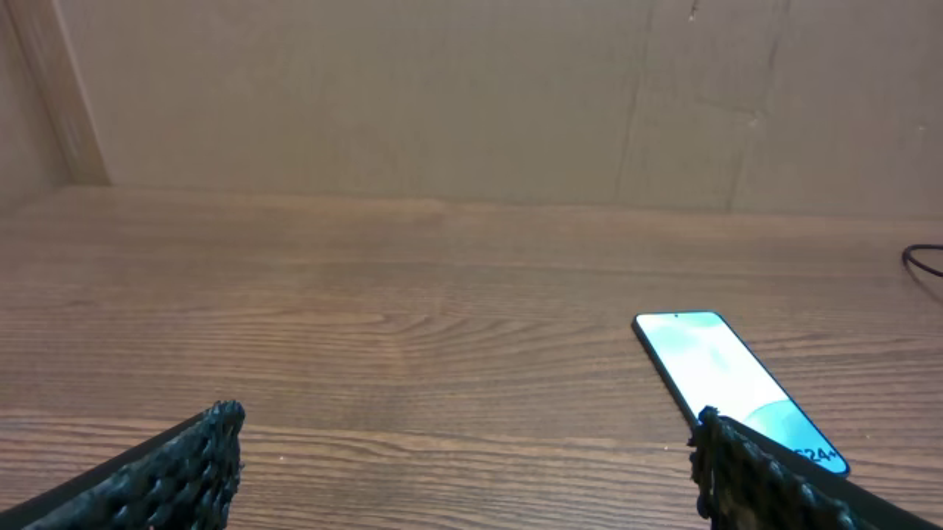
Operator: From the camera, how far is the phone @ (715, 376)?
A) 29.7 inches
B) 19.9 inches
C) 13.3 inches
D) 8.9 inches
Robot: C
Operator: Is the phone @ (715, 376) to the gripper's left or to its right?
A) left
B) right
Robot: B
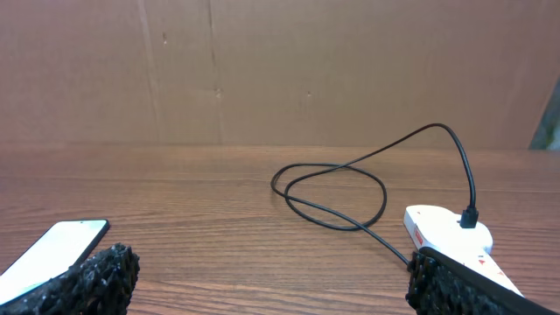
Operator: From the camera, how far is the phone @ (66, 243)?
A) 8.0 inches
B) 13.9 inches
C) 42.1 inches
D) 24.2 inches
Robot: B
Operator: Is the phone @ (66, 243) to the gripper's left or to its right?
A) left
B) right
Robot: A
